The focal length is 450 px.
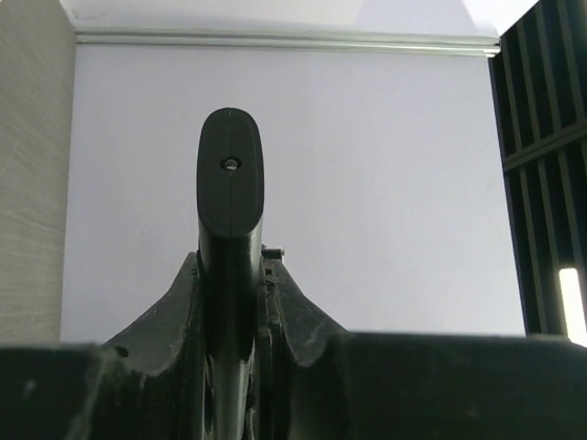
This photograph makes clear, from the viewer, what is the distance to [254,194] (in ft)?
0.31

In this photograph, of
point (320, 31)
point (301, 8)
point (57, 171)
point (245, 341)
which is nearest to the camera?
point (245, 341)

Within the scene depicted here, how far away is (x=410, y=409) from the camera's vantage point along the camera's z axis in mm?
32

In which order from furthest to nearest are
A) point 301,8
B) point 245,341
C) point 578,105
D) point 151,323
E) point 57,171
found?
point 578,105 → point 301,8 → point 57,171 → point 245,341 → point 151,323

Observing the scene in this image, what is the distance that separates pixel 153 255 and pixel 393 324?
500 millimetres

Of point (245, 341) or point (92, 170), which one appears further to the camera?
point (92, 170)

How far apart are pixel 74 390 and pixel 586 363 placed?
0.04 metres

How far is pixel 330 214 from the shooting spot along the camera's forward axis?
3.133ft

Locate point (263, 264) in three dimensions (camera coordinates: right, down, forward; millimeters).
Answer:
(-9, 12, 127)

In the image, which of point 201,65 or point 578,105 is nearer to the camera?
point 201,65

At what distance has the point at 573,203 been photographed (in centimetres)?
230.7

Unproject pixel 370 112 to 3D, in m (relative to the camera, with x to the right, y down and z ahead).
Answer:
(0.166, -0.237, 1.012)

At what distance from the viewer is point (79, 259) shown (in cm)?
82.8

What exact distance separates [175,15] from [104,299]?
58.6 centimetres

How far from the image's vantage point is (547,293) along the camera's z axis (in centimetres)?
253.5

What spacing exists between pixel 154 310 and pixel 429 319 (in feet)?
3.05

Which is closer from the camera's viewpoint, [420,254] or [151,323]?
[151,323]

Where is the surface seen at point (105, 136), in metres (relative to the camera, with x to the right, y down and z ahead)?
(-0.387, -0.171, 0.888)

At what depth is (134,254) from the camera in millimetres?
858

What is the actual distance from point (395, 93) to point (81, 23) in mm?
689

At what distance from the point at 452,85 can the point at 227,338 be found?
106.8 cm

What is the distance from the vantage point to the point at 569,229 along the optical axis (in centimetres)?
237.8

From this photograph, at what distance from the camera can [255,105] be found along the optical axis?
97.1 cm
